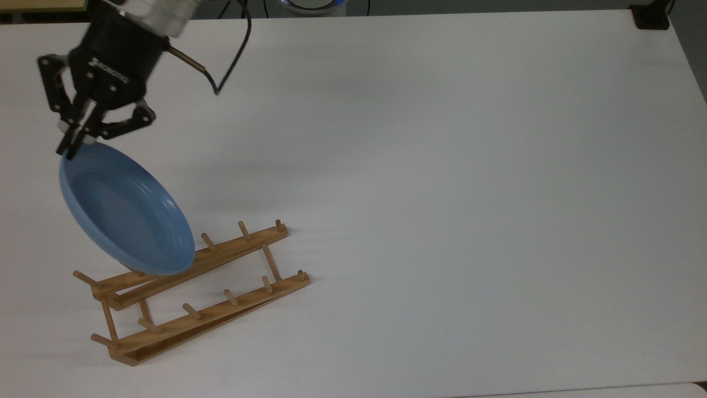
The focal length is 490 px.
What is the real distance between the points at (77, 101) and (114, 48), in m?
0.077
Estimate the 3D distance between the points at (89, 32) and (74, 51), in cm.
2.9
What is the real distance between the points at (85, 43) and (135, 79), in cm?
5.7
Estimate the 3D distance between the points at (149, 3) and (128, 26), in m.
0.034
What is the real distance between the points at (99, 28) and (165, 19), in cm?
6.6
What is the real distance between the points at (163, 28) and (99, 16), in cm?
6.4
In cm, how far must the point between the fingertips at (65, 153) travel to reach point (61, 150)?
1.0
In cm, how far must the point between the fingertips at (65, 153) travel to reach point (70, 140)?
1.6
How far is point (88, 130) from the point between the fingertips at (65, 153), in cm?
4.6
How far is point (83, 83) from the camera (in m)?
0.527
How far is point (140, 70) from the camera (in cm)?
52.7
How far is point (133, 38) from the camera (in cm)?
50.5
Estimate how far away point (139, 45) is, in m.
0.511
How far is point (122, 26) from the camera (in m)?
0.499
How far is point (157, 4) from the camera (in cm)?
49.3
